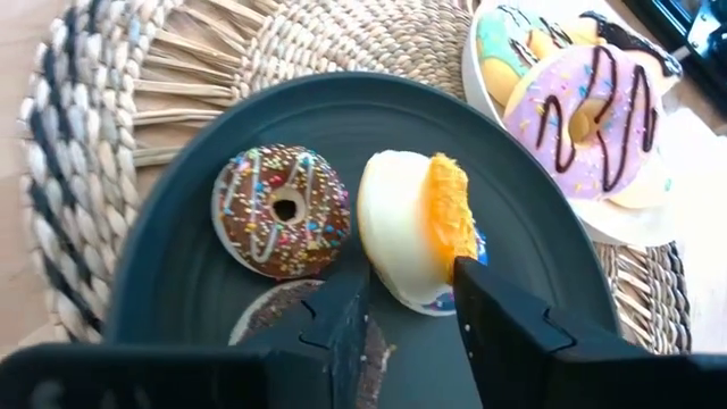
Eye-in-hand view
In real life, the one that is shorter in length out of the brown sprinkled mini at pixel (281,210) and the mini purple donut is the brown sprinkled mini.
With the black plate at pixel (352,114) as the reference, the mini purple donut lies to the right in the picture.
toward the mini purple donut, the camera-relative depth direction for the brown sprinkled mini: farther
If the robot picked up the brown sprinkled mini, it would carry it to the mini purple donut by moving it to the right in the frame.
